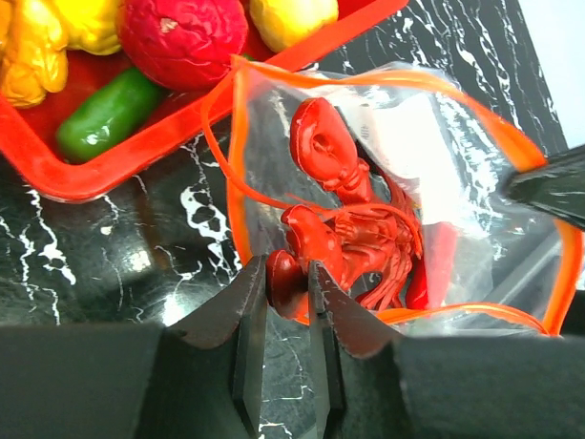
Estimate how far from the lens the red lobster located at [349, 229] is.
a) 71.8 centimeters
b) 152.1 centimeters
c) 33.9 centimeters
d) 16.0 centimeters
d)
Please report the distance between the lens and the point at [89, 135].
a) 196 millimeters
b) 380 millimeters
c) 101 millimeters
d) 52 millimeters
a)
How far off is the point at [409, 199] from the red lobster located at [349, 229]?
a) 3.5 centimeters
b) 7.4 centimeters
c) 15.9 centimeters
a)
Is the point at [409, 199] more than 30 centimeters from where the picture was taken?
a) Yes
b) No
b)
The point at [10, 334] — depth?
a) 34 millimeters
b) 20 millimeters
a)
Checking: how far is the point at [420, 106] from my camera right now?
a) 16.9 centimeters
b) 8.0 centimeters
a)
